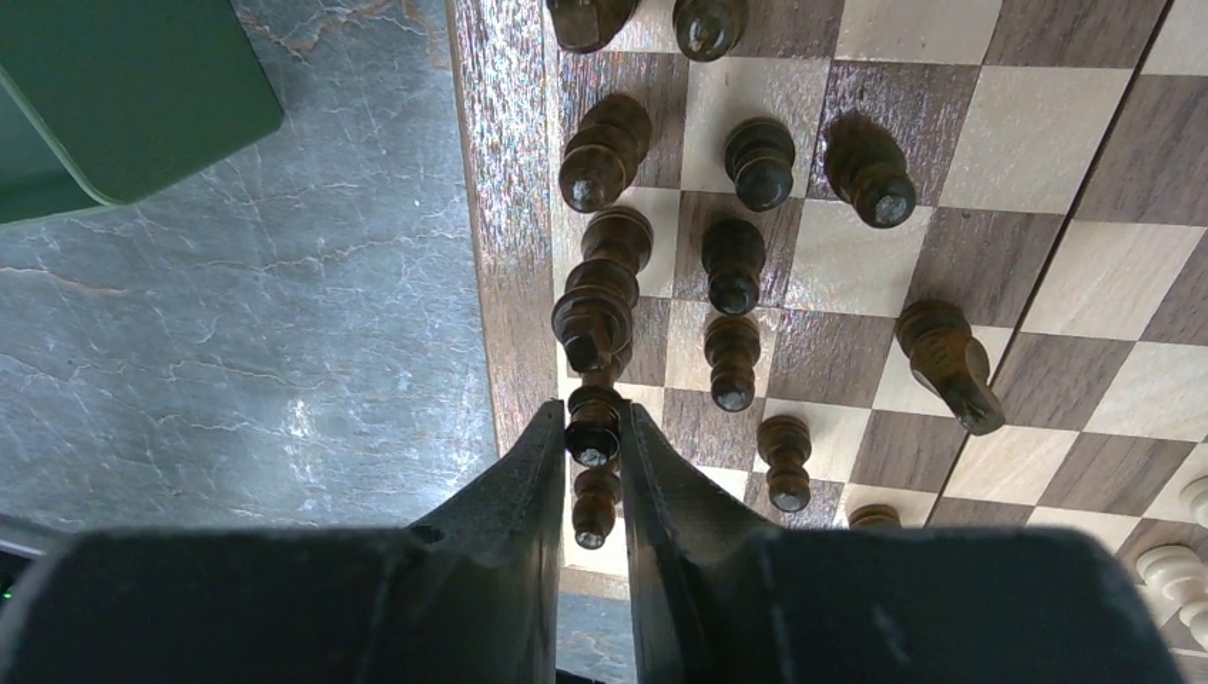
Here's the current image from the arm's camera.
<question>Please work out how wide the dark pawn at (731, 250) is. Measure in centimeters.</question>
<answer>Probably around 1.3 centimeters.</answer>
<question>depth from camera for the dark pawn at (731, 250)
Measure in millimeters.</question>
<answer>About 145 millimeters from the camera.</answer>
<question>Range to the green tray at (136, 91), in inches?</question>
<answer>Somewhere near 5.4 inches.</answer>
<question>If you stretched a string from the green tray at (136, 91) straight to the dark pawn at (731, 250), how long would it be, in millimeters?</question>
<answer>Close to 140 millimeters.</answer>
